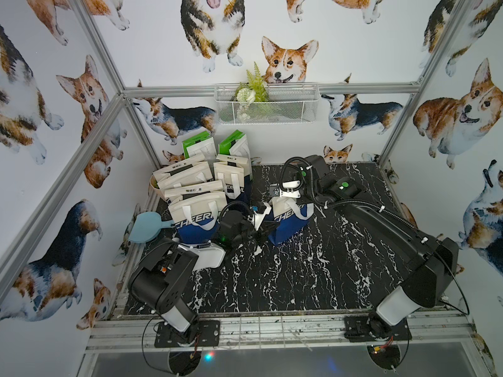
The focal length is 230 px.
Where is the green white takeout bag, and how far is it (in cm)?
(202, 144), 96.5 cm
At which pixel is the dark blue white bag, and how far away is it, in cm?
(228, 170), 86.7 cm
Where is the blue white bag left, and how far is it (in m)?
(197, 170), 0.881 m
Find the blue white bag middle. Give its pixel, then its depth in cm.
(195, 211), 82.4 cm
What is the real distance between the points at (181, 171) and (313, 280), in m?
0.63
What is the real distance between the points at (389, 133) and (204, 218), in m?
0.95
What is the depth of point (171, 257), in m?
0.52
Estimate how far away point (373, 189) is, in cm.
114.1
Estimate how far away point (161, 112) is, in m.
1.03
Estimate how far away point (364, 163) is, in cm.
126.2
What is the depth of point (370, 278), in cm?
86.5
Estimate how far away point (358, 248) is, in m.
0.94
